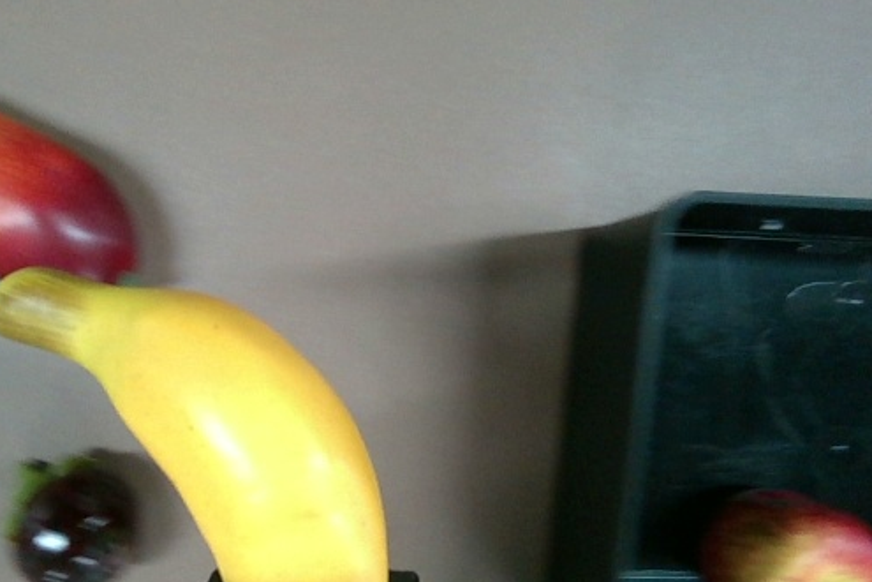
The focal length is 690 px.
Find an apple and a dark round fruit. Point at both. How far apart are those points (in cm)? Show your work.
Apple: at (795, 565), depth ≈ 30.4 cm
Dark round fruit: at (74, 535), depth ≈ 30.5 cm
Difference across the image ≈ 32.4 cm
Depth difference = 30.5 - 30.4 = 0.1 cm
Distance = √(difference across the image² + depth difference²) = √(32.4² + 0.1²) = 32.4 cm
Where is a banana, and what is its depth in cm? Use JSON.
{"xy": [251, 432], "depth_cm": 13.1}
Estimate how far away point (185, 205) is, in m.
0.328
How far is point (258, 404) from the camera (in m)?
0.132
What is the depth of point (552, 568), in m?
0.364
